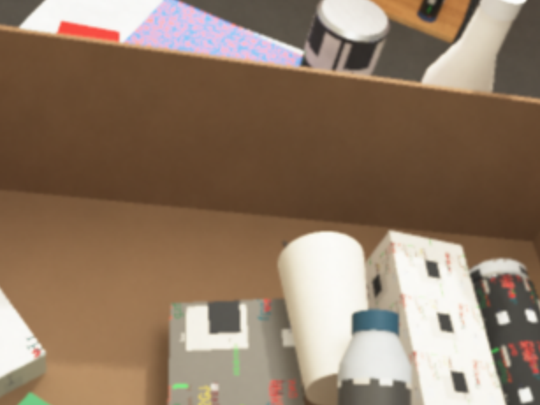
1. Pixel (472, 201) and pixel (277, 81): which of them is farther from the lens? Use a full sentence.
Between pixel (472, 201) and pixel (277, 81), the one lying at greater depth is pixel (472, 201).
2. Let me check the distance from the jar at pixel (523, 356) to pixel (9, 287). Use a full sentence.
A string stretched from the jar at pixel (523, 356) to pixel (9, 287) would measure 40.5 centimetres.
3. Find the real distance, not the image one, between pixel (472, 201) and pixel (424, 9). Use a full sentence.
From pixel (472, 201) to pixel (424, 9) it is 156.8 centimetres.
4. From where this photo was taken, how far away is the jar at pixel (523, 356)? Use a full sentence.
The estimated depth of the jar at pixel (523, 356) from the camera is 58.0 centimetres.
5. Looking at this photo, would you say pixel (424, 9) is nearer to the camera than pixel (9, 287)? Write 1 for yes and 0 for no.
0
6. need distance pixel (349, 192) to pixel (277, 81)
Use a full sentence.
Pixel (349, 192) and pixel (277, 81) sit about 14.5 centimetres from each other.
